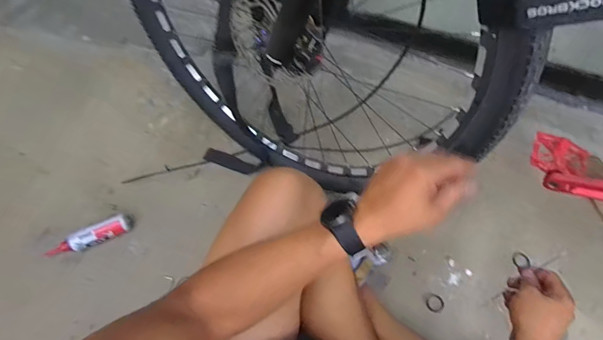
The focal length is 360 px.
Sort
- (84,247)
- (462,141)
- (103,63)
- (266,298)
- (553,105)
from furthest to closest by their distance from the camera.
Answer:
(103,63) > (553,105) > (84,247) > (462,141) > (266,298)

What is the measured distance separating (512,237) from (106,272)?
2.919 feet

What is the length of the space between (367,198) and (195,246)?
51.9cm

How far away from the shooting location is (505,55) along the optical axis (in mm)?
408

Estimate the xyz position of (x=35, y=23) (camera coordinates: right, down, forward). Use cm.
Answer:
(-89.6, -49.1, 121.2)

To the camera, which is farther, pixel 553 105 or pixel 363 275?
pixel 553 105

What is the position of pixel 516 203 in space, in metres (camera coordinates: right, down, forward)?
(0.493, 0.077, 0.825)

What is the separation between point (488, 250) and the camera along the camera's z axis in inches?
30.97

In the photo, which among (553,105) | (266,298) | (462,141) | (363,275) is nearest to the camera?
(266,298)

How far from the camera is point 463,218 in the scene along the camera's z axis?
806 millimetres

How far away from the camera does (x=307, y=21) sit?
0.47 m

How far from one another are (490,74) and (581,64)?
0.82m

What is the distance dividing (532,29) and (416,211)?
21.9cm

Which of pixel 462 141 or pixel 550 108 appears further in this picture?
pixel 550 108

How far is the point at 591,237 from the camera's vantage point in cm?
77.8

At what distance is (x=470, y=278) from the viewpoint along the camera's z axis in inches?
29.89

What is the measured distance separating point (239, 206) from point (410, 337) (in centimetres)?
35.6

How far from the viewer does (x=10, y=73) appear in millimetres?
1149

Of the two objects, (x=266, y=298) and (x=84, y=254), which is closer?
(x=266, y=298)

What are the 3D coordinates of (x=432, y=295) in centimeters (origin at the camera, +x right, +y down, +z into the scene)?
(26.7, 25.5, 73.1)

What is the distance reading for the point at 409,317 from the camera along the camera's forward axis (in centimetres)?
71.2

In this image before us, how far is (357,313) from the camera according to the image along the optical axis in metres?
0.60

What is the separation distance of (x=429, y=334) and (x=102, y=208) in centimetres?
78.6
